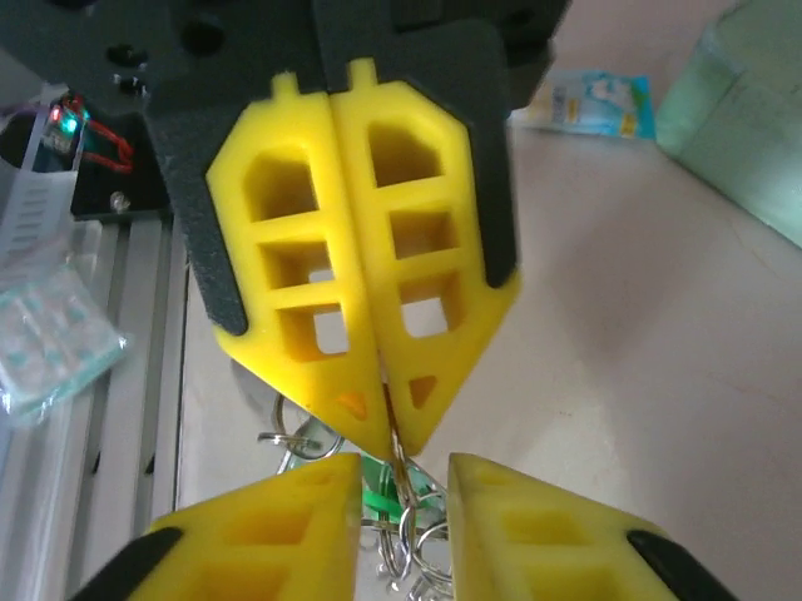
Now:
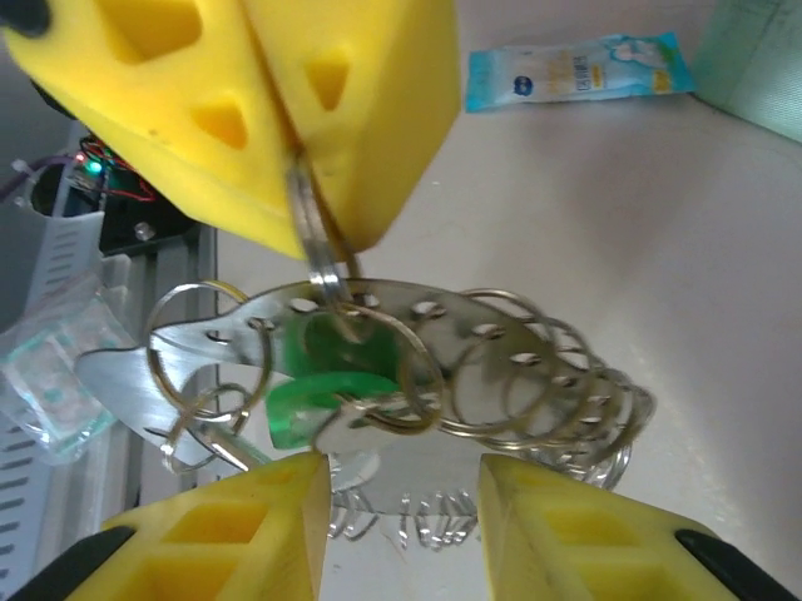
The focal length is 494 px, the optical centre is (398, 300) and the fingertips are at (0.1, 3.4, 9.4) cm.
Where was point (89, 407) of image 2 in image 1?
[54, 374]
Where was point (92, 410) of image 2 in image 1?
[56, 377]
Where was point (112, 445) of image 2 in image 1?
[73, 412]
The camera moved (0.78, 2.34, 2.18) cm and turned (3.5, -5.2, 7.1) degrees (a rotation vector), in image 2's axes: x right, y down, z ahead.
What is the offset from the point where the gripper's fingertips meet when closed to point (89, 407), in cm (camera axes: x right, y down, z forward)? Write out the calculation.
Match in image 1: (54, 374)
Lens distortion: small
Corrected for the turn = (54, 374) rotated by (-3.5, 5.2, -7.1) degrees = (126, 438)
Parallax in x = 126 - 89 = 37 px
Pixels from centre = 126 - 398 = -272 px
Depth = (focal length * move right - pixels from centre * move ahead) / parallax = (494 * 0.78 - (-272) * 2.18) / 37 = (385.32 - (-592.96)) / 37 = 978.28 / 37 = 26.4 cm
Right of the camera: about -16.7 cm
Down from the camera: about 5.8 cm
Offset = (right, down, depth) - fingertips = (-16.7, 5.8, 26.4) - (0.1, 3.4, 9.4) = (-16.8, 2.4, 17.0) cm
Between the fingers? no
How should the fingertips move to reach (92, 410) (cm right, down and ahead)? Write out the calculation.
Match in image 1: (56, 377)
Lens distortion: small
Corrected for the turn = (56, 377) rotated by (-3.5, 5.2, -7.1) degrees = (128, 441)
Parallax in x = 128 - 92 = 36 px
Pixels from centre = 128 - 398 = -270 px
Depth = (focal length * move right - pixels from centre * move ahead) / parallax = (494 * 0.78 - (-270) * 2.18) / 36 = (385.32 - (-588.6)) / 36 = 973.92 / 36 = 27.1 cm
Right of the camera: about -17.0 cm
Down from the camera: about 6.1 cm
Offset = (right, down, depth) - fingertips = (-17.0, 6.1, 27.1) - (0.1, 3.4, 9.4) = (-17.1, 2.7, 17.7) cm
Between the fingers? no
